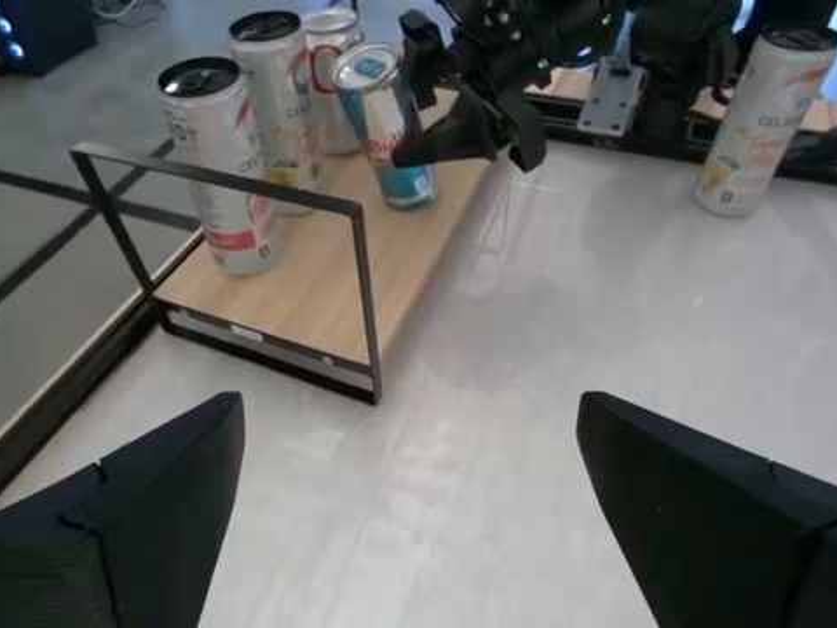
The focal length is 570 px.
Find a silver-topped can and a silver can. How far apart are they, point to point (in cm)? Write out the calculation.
Silver-topped can: pixel (375, 95), depth: about 41.1 cm
Silver can: pixel (794, 58), depth: about 43.1 cm
Difference across the image: about 32.5 cm
Depth difference = 43.1 - 41.1 = 2.0 cm
Total distance = sqrt(difference across the image^2 + depth difference^2) = sqrt(32.5^2 + 2.0^2) = 32.6 cm
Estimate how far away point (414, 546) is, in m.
0.358
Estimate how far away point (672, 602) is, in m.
0.081
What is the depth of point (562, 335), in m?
0.463
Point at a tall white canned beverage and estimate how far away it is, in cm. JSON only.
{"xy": [271, 40], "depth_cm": 40.0}
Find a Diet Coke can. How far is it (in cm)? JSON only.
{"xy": [332, 28], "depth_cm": 48.8}
